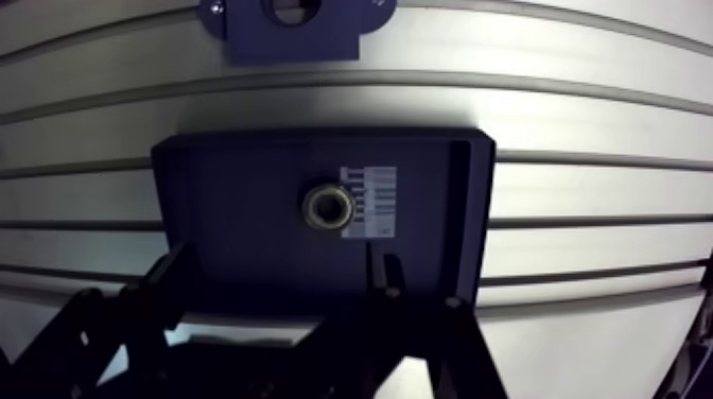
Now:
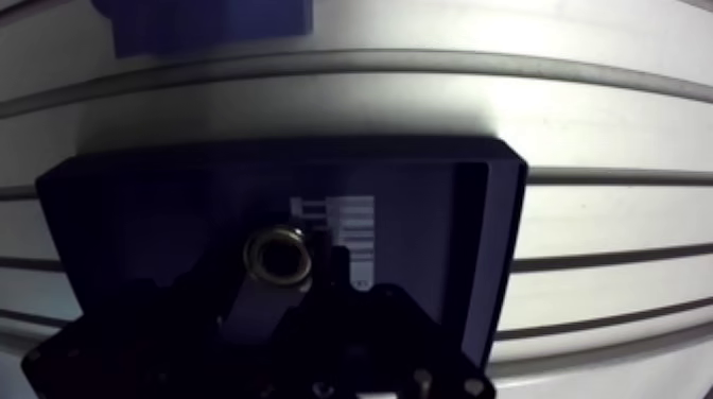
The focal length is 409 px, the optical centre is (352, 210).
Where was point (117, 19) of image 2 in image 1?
[231, 40]
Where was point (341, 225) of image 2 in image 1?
[373, 187]
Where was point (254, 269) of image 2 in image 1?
[309, 216]
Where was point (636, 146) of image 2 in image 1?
[581, 137]
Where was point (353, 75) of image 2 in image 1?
[383, 87]
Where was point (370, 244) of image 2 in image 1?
[393, 201]
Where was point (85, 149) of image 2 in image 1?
[183, 129]
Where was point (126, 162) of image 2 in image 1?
[226, 138]
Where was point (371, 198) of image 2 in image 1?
[395, 168]
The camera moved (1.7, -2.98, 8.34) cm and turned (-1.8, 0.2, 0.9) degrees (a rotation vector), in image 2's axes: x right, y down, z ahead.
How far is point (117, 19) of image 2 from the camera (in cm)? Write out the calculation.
In image 1: (231, 40)
Lens distortion: too large to triangulate
Depth ≈ 12.0 cm
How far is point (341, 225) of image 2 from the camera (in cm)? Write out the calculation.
In image 1: (373, 187)
Lens distortion: small
With the camera's turn undone = (373, 187) rotated by (1.8, -0.2, -0.9) degrees = (371, 174)
Shift in y = 174 − 225 = -51 px
Pixels from centre = 174 − 210 = -36 px
Depth = (focal length × move down − pixels from centre × move ahead) / shift = (409 × (-2.98) − (-36) × 8.34) / (-51) = (-1218.82 − (-300.24)) / (-51) = -918.58 / (-51) = 18.0 cm
